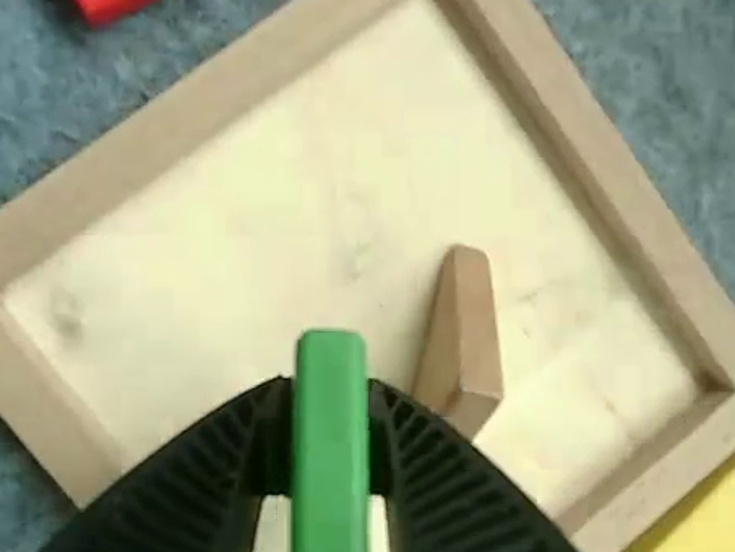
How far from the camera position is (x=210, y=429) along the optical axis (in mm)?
108

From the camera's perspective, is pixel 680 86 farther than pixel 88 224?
Yes

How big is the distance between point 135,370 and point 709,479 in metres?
0.12

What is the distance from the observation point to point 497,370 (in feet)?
0.41

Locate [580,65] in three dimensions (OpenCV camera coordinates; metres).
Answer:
(0.044, -0.043, 0.152)

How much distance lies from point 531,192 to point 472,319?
0.107 feet

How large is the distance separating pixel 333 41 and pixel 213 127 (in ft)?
0.09

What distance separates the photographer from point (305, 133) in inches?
5.49

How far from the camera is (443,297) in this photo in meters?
0.14

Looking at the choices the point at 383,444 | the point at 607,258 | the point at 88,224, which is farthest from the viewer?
the point at 607,258

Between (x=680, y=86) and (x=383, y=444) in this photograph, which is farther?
(x=680, y=86)

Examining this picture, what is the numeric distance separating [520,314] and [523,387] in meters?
0.01

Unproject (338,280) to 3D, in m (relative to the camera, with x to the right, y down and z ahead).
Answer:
(-0.006, 0.001, 0.142)

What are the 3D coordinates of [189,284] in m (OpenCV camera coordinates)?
(-0.033, 0.002, 0.136)

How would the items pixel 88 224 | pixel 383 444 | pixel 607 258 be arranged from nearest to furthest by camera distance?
pixel 383 444 → pixel 88 224 → pixel 607 258

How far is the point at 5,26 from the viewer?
0.426ft

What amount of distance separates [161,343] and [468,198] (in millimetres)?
66

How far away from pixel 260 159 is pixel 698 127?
9.3 centimetres

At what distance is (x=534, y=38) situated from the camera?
0.14 meters

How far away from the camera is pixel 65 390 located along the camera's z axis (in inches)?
5.14

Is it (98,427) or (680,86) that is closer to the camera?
(98,427)

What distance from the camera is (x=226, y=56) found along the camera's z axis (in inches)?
5.23

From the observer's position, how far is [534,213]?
0.15 meters
